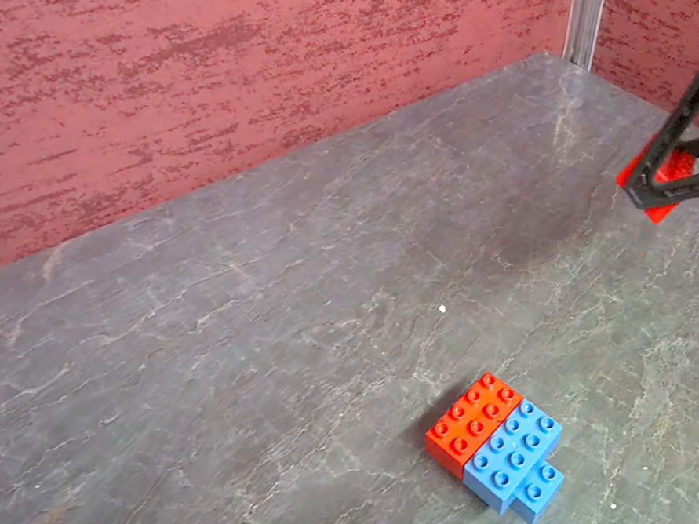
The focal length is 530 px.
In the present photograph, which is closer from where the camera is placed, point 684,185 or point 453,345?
point 684,185

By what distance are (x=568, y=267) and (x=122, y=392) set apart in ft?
1.227

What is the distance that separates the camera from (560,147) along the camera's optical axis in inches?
23.86

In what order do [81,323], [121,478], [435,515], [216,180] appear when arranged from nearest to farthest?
[435,515], [121,478], [81,323], [216,180]

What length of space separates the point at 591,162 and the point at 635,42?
0.270 meters

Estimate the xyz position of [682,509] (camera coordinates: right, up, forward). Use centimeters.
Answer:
(21.7, -15.2, 29.6)

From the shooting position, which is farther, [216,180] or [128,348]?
[216,180]

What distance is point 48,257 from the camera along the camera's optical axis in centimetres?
54.2

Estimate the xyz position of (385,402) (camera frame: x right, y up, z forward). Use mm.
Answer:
(28, -98, 387)

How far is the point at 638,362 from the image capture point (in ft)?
1.251

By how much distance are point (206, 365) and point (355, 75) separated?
0.357 meters

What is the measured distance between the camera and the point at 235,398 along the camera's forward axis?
0.408 meters

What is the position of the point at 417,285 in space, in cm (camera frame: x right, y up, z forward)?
(6.3, -2.0, 46.9)

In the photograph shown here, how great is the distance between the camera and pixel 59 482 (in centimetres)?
37.9

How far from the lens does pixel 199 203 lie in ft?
1.899

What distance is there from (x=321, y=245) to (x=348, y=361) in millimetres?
132

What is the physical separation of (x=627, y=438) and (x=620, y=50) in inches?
24.24

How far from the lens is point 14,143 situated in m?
0.513

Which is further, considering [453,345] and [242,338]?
[242,338]

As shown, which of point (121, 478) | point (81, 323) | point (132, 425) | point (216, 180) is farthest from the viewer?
point (216, 180)

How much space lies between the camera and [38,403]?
0.427 meters

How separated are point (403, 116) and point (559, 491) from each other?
0.474 metres

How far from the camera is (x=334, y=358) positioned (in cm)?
42.3
